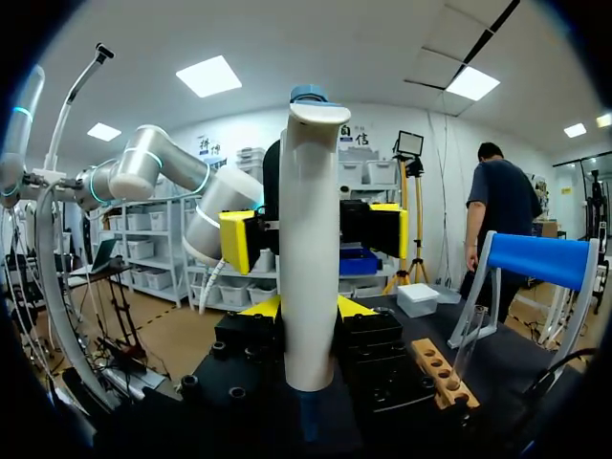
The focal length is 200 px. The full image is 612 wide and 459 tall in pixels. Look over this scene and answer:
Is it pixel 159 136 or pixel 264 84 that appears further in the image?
pixel 264 84

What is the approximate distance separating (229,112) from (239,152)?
1089 millimetres

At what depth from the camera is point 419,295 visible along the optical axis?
1.707 feet

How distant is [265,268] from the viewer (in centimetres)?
192.5

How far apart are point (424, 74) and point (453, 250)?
227.7cm

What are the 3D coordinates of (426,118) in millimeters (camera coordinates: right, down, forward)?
(1666, -1510, 2256)

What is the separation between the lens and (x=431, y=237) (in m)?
2.27

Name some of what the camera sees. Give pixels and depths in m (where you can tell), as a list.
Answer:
- pipette (309, 240)
- rack (437, 370): 0.186 m
- glass test tube (469, 335)

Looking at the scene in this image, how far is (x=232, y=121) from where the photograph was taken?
248.6 cm

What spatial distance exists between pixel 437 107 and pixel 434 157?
0.80 metres

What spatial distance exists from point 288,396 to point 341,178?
1.84 m

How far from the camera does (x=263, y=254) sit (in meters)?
1.91

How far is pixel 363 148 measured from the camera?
91.75 inches

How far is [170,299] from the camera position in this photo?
2044 millimetres

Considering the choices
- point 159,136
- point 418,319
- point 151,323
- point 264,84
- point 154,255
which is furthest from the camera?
point 154,255

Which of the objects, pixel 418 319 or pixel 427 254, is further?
pixel 427 254

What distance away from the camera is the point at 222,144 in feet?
8.20

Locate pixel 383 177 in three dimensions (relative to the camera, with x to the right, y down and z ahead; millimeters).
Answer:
(713, -443, 1819)
